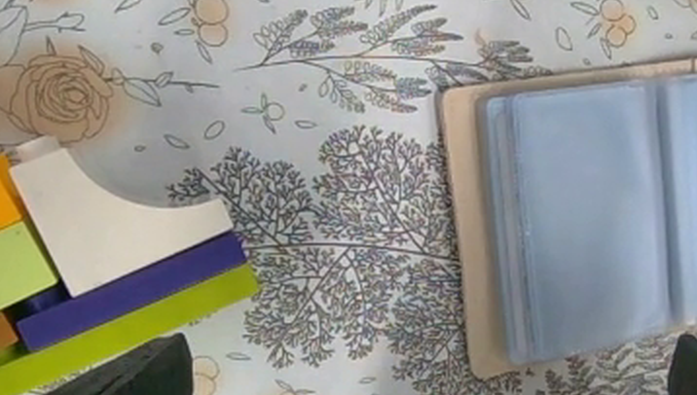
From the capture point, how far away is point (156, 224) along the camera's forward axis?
0.792 feet

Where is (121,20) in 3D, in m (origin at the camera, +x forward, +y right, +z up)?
(0.267, -0.067, 0.053)

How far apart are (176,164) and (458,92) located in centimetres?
9.6

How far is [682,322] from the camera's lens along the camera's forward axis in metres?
0.307

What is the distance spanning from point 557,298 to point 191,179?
13.2 centimetres

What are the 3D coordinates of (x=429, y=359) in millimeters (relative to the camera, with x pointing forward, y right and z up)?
(296, 30, -58)

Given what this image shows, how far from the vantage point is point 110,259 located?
23.9cm

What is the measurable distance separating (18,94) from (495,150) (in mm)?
149

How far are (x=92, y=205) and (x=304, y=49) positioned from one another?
86 mm

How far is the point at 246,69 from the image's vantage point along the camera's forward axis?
0.275 metres

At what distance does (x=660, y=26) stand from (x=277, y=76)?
5.71 inches

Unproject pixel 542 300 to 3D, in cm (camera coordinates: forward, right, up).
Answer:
(29.1, 6.9, -3.7)

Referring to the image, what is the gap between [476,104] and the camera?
28.8 centimetres

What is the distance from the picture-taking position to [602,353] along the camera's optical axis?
0.312 m

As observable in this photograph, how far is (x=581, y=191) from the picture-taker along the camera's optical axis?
0.291m

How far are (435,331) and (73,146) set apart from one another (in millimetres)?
133

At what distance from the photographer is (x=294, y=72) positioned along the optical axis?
27.9 centimetres

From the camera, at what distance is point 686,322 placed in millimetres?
307
